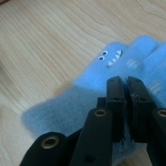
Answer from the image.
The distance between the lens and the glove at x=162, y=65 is 9.4 cm.
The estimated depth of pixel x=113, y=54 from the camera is 11.5 cm.
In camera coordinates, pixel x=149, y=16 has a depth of 15.7 cm.
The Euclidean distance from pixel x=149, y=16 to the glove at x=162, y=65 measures 9.0 cm.
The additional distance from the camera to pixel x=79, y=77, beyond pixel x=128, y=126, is 3.5 cm.
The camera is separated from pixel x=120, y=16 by 16.6 cm.
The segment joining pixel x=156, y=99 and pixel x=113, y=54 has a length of 4.8 cm.
